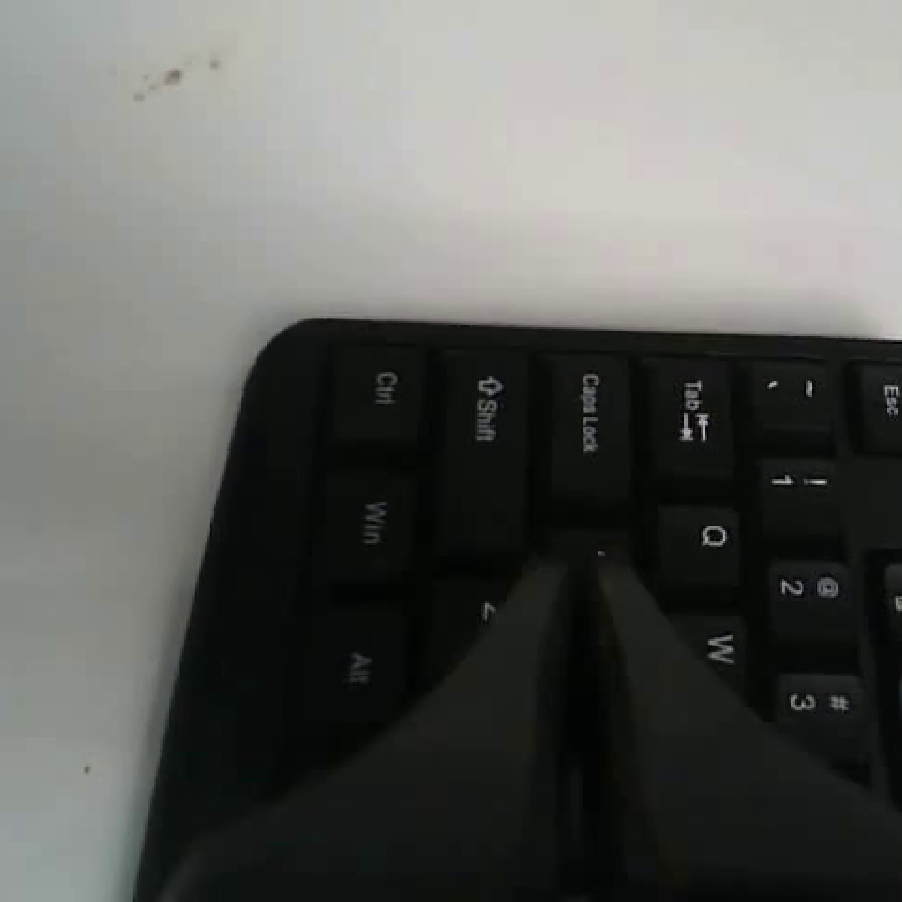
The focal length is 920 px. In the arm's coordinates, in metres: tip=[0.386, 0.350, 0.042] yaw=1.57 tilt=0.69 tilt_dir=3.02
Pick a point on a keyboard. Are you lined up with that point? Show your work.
Keyboard: at (399, 414)
Where the gripper would land if lowered vertically: (540, 687)
Error right in the picture ~ -0.027 m
Error up in the picture ~ 0.046 m
Picture right, in the arm's axes = (cos(yaw), sin(yaw)) = (cos(1.57), sin(1.57)) = (0.001, 1.000)
Picture up, in the arm's axes = (-sin(yaw), cos(yaw)) = (-1.000, 0.001)
Move = error right * picture right + error up * picture up = -0.027 * (0.001, 1.000) + 0.046 * (-1.000, 0.001) = (-0.046, -0.027) m
Target = tip + move = (0.386, 0.350) + (-0.046, -0.027) = (0.340, 0.323) m
Distance to move = sqrt((-0.046)**2 + (-0.027)**2) = 0.053 m
Lined up (within 0.02 m)? 0.053 >= 0.02, so no
